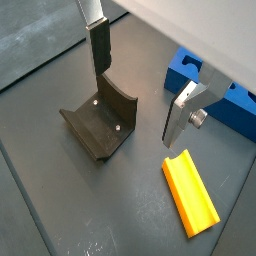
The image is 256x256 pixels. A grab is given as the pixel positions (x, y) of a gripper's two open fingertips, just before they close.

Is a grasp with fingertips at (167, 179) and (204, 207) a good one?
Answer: No

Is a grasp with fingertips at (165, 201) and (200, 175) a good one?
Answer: Yes

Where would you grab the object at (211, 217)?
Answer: [[161, 196], [204, 177]]

